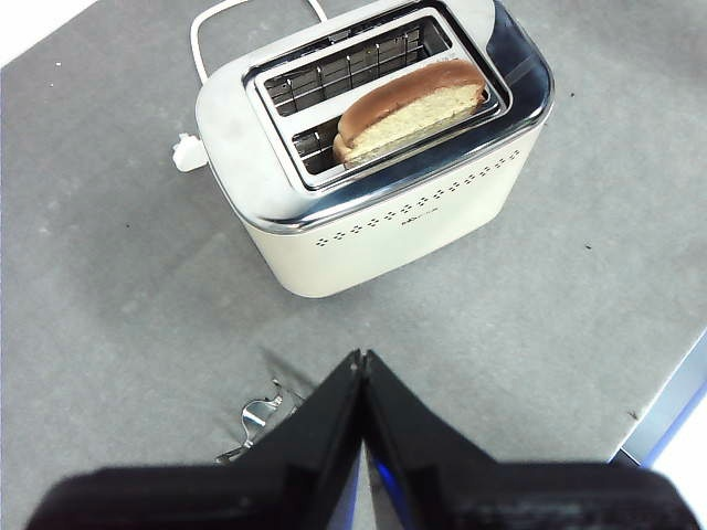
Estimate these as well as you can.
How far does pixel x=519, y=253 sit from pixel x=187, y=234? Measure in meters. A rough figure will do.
Looks like 0.34 m.

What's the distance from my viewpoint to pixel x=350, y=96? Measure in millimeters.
It's 365 mm away.

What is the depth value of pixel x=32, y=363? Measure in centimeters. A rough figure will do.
48 cm or so.

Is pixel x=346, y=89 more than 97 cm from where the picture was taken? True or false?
false

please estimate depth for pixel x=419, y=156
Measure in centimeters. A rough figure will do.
About 34 cm from the camera.

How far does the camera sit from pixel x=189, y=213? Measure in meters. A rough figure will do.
It's 0.53 m away.

